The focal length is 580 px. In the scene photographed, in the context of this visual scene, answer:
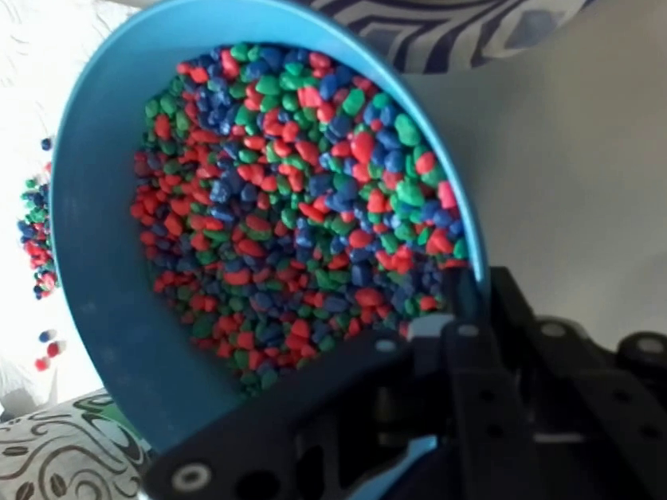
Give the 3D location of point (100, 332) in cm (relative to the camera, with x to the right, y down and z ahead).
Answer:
(-9.3, 3.3, 24.0)

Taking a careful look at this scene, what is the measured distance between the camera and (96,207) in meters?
0.238

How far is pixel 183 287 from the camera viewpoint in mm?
244

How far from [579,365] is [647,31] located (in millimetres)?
119

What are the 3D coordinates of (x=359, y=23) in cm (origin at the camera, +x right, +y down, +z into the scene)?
(0.8, -7.2, 18.5)

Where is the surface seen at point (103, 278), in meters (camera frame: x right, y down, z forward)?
(-0.093, 0.011, 0.243)

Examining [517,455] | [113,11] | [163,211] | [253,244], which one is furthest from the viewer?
[113,11]

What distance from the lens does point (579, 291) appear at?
20.2 centimetres

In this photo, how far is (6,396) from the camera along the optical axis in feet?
1.395

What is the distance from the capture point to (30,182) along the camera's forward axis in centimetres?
35.4

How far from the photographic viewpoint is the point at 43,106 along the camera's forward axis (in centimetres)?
33.3

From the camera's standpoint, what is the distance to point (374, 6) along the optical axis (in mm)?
194

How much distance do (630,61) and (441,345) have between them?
118 millimetres

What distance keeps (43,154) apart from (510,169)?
0.268 meters

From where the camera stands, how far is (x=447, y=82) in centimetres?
20.9

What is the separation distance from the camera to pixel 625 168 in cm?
18.4

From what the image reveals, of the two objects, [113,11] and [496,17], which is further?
[113,11]

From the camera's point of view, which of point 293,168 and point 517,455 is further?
point 293,168

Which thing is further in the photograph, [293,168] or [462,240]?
[293,168]

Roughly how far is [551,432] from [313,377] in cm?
4.6

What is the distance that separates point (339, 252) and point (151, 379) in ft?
0.321

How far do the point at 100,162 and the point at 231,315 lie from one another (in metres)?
0.077

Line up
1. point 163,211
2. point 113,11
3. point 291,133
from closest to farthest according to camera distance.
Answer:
point 291,133 < point 163,211 < point 113,11
